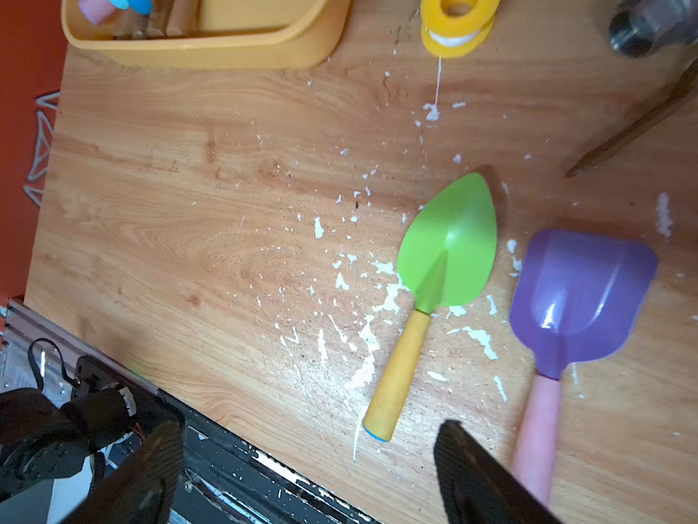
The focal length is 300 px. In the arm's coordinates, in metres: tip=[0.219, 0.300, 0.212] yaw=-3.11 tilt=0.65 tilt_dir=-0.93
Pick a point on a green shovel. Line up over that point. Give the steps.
Green shovel: at (446, 253)
Spot straight below the gripper: (395, 340)
Error right in the picture ≈ 0.042 m
Error up in the picture ≈ 0.070 m
Picture right, in the arm's axes = (cos(yaw), sin(yaw)) = (cos(-3.11), sin(-3.11)) = (-1.000, -0.032)
Picture up, in the arm's axes = (-sin(yaw), cos(yaw)) = (0.032, -1.000)
Move = error right · picture right + error up · picture up = 0.042 · (-1.000, -0.032) + 0.070 · (0.032, -1.000) = (-0.040, -0.071) m
Goal = tip + move = (0.219, 0.300) + (-0.040, -0.071) = (0.179, 0.229) m
Distance to move = √((-0.040)² + (-0.071)²) = 0.081 m
Already lined up (within 0.02 m)? 0.081 ≥ 0.02, so no
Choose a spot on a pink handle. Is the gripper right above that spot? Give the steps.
Pink handle: at (534, 457)
Spot straight below the gripper: (395, 340)
Error right in the picture ≈ 0.096 m
Error up in the picture ≈ -0.069 m
Picture right, in the arm's axes = (cos(yaw), sin(yaw)) = (cos(-3.11), sin(-3.11)) = (-1.000, -0.032)
Picture up, in the arm's axes = (-sin(yaw), cos(yaw)) = (0.032, -1.000)
Move = error right · picture right + error up · picture up = 0.096 · (-1.000, -0.032) + (-0.069) · (0.032, -1.000) = (-0.098, 0.066) m
Goal = tip + move = (0.219, 0.300) + (-0.098, 0.066) = (0.121, 0.366) m
Distance to move = √((-0.098)² + 0.066²) = 0.118 m
Lined up (within 0.02 m)? 0.118 ≥ 0.02, so no
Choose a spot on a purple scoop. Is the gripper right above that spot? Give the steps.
Purple scoop: at (585, 274)
Spot straight below the gripper: (395, 340)
Error right in the picture ≈ 0.132 m
Error up in the picture ≈ 0.052 m
Picture right, in the arm's axes = (cos(yaw), sin(yaw)) = (cos(-3.11), sin(-3.11)) = (-1.000, -0.032)
Picture up, in the arm's axes = (-sin(yaw), cos(yaw)) = (0.032, -1.000)
Move = error right · picture right + error up · picture up = 0.132 · (-1.000, -0.032) + 0.052 · (0.032, -1.000) = (-0.130, -0.056) m
Goal = tip + move = (0.219, 0.300) + (-0.130, -0.056) = (0.089, 0.244) m
Distance to move = √((-0.130)² + (-0.056)²) = 0.142 m
Lined up (within 0.02 m)? 0.142 ≥ 0.02, so no
